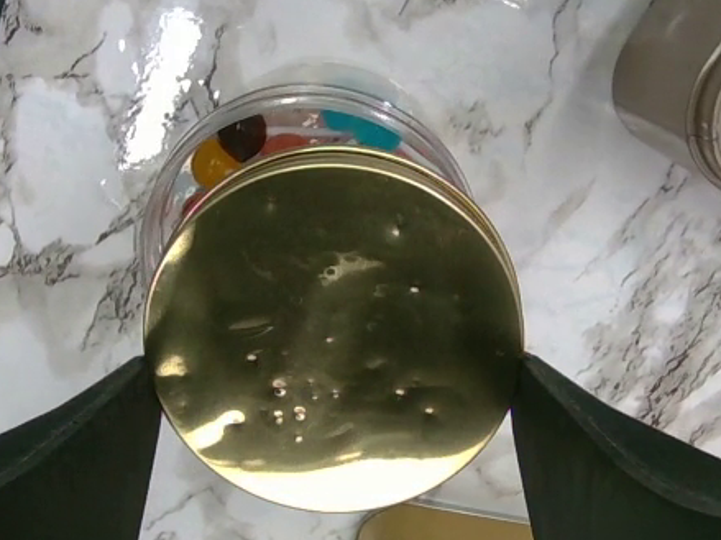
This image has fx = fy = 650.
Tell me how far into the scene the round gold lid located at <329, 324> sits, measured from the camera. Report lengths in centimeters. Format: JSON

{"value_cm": 13}

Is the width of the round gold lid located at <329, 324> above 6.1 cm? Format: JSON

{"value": true}

